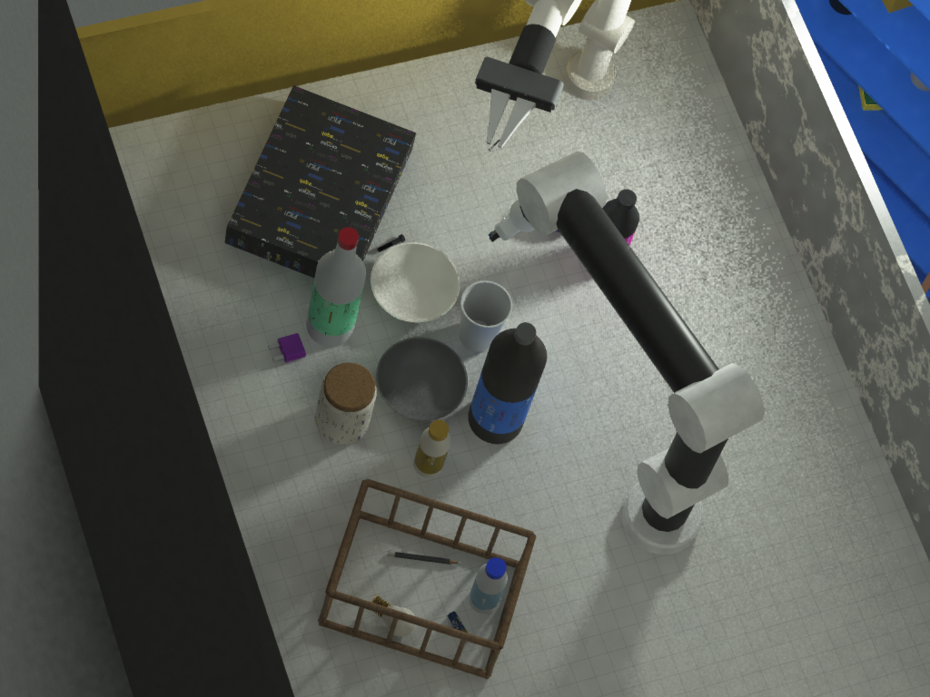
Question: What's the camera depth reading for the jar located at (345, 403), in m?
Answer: about 4.3m

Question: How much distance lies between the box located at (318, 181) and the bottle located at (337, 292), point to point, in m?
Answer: about 0.3m

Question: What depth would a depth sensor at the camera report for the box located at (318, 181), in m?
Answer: about 4.5m

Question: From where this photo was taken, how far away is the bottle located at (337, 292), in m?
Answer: about 4.3m

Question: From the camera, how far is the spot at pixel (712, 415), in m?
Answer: about 4.0m

